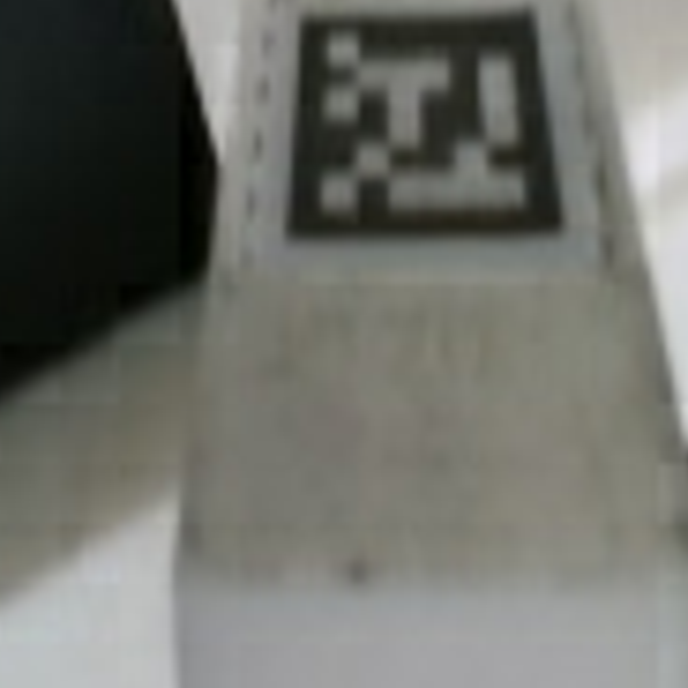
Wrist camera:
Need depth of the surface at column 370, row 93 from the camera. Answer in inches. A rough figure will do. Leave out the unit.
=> 4
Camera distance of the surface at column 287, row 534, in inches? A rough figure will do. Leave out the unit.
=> 3
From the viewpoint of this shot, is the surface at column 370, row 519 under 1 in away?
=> No
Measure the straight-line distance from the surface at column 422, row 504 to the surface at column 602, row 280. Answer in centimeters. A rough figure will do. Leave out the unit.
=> 2
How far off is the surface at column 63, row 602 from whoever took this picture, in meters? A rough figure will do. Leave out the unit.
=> 0.17
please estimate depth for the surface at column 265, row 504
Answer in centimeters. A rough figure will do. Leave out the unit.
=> 7
